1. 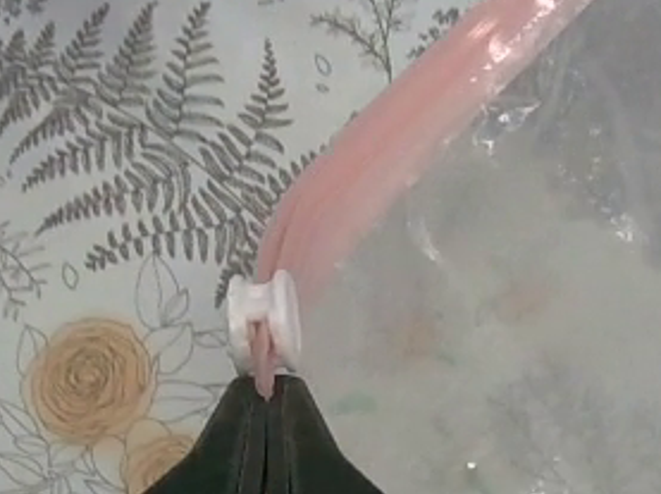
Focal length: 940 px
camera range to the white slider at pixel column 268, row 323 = 0.14 metres
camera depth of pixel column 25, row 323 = 0.29 metres
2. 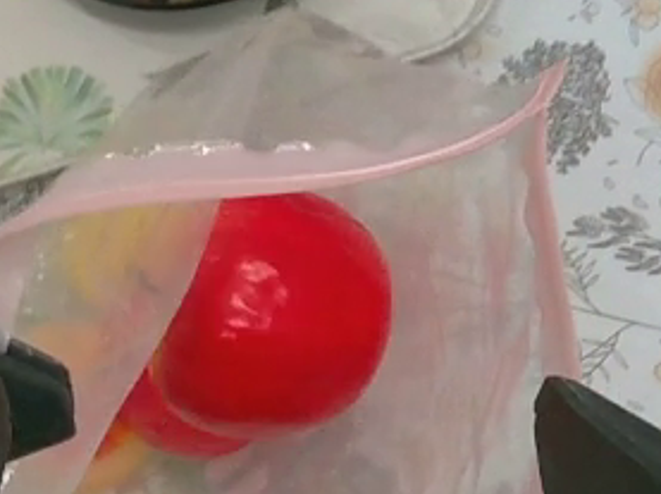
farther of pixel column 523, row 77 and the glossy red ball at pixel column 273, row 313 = Pixel column 523, row 77
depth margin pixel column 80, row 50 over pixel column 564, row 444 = 0.35 metres
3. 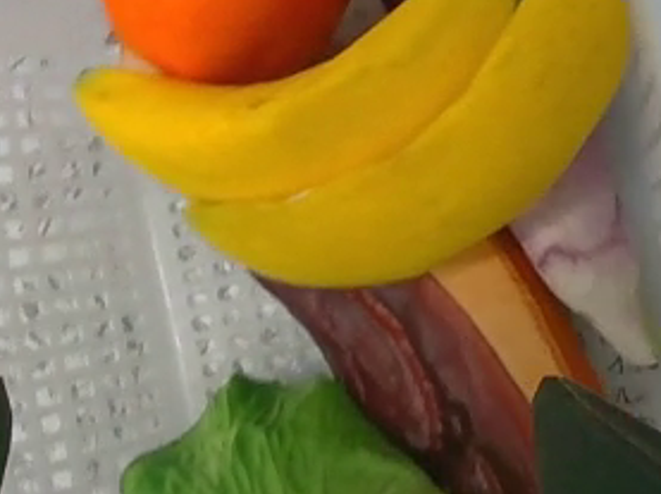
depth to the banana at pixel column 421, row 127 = 0.22 metres
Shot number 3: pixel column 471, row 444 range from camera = 0.28 metres
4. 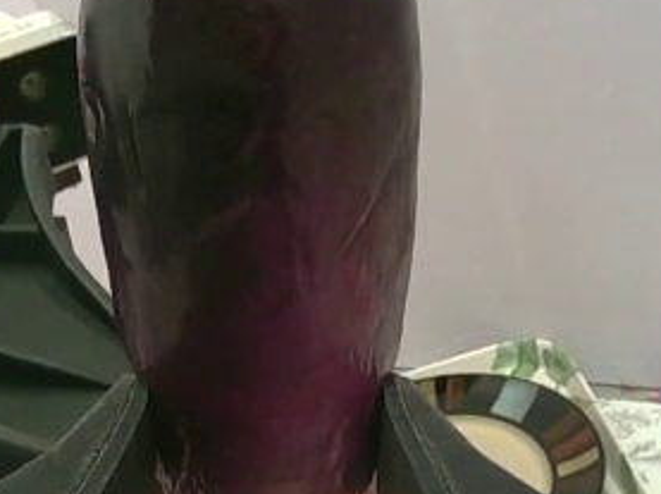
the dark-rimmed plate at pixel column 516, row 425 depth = 0.61 metres
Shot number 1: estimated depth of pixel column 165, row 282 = 0.29 metres
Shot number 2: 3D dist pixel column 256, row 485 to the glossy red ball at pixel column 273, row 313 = 0.17 metres
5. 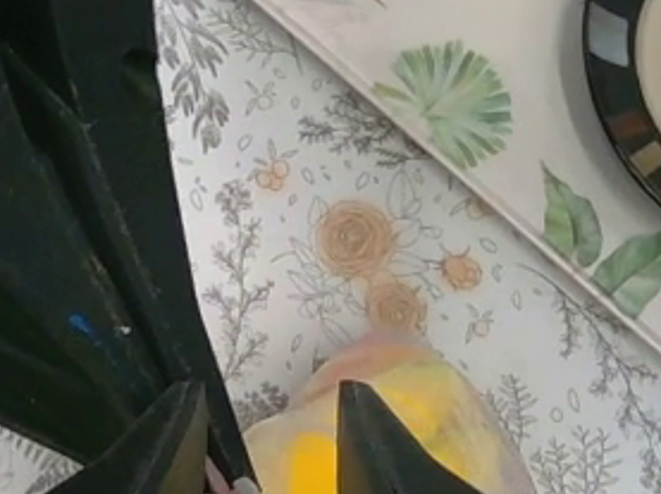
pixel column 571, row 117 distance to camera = 0.49 metres
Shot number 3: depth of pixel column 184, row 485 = 0.29 metres
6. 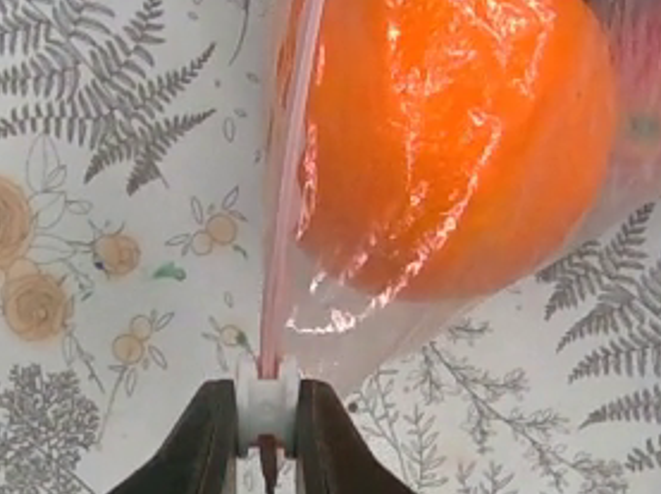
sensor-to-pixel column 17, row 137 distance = 0.39 metres
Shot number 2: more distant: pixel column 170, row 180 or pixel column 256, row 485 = Pixel column 256, row 485
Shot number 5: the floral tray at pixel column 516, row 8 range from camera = 0.50 metres
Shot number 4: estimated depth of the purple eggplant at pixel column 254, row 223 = 0.11 metres
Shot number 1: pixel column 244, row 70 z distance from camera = 0.32 metres
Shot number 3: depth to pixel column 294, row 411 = 0.30 metres
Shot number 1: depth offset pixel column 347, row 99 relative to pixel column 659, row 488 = 0.06 metres
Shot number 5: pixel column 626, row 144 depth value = 0.46 metres
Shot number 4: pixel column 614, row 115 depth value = 0.58 metres
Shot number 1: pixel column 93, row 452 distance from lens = 0.27 metres
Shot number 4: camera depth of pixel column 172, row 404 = 0.13 metres
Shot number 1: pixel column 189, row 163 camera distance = 0.31 metres
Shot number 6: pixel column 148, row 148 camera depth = 0.38 metres
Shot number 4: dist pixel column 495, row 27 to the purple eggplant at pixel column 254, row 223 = 0.51 metres
